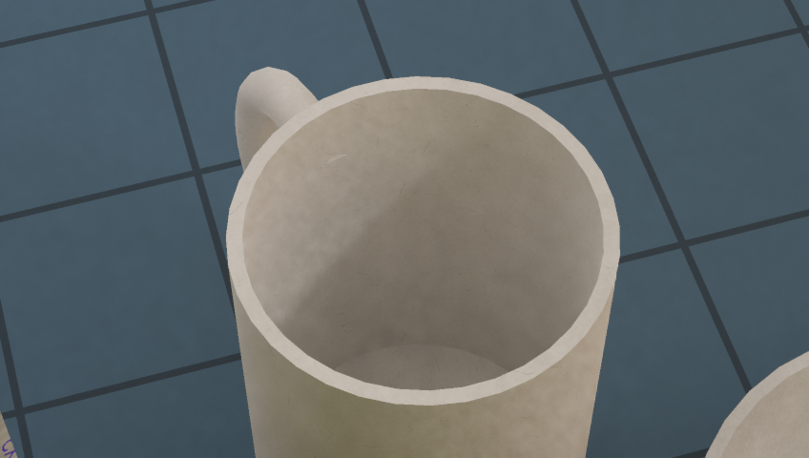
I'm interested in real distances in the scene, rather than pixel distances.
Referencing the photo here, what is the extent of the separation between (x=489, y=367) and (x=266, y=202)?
0.100 m

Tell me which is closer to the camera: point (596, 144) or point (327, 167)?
point (327, 167)

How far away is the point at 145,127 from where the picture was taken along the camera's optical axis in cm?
49.8

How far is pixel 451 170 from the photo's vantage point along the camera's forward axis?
15.60 inches

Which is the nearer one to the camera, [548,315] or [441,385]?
[548,315]

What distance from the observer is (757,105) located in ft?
1.646

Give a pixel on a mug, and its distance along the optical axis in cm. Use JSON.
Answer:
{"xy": [417, 271], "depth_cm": 43.0}

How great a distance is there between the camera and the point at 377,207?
16.00 inches

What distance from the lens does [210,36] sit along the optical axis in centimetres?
51.4

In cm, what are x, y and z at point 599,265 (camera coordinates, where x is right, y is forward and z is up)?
(3.7, 36.2, -0.7)

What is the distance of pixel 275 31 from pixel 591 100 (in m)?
0.087

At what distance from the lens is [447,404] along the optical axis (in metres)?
0.336

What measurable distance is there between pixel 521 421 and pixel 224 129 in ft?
0.567

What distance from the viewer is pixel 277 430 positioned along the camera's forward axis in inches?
14.66

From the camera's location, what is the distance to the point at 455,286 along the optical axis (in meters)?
0.433

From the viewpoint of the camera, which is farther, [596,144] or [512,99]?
[596,144]

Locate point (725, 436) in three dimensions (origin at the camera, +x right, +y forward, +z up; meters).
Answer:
(0.069, 0.414, -0.045)

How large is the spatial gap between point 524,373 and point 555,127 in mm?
55
